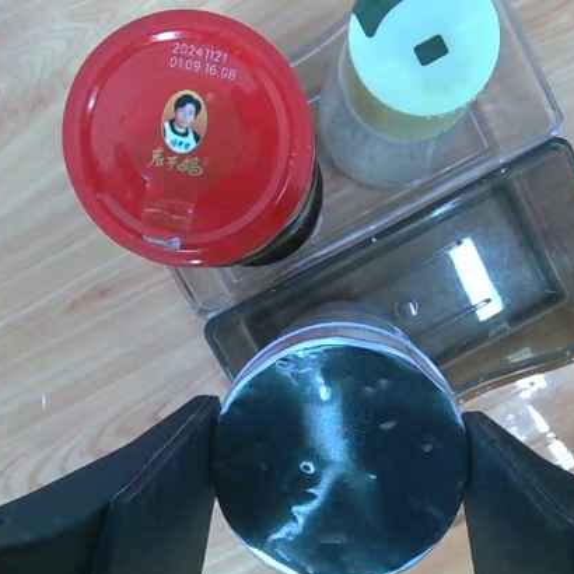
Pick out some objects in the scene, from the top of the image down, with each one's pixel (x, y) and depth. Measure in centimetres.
- jar with white lid: [396, 100]; 18.2 cm
- clear plastic bin: [517, 112]; 28.9 cm
- jar with red lid: [189, 137]; 15.3 cm

